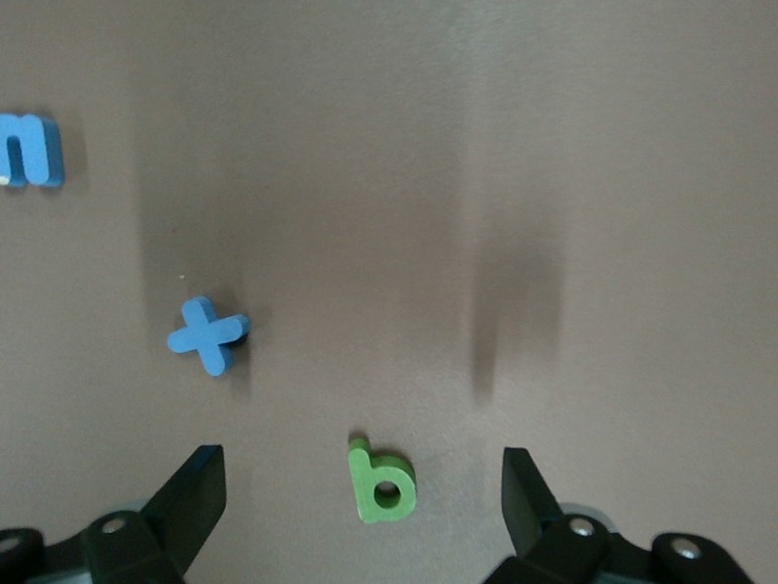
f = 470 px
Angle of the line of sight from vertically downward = 10 degrees
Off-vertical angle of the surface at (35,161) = 83 degrees
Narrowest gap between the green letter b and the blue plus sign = 5.4 cm
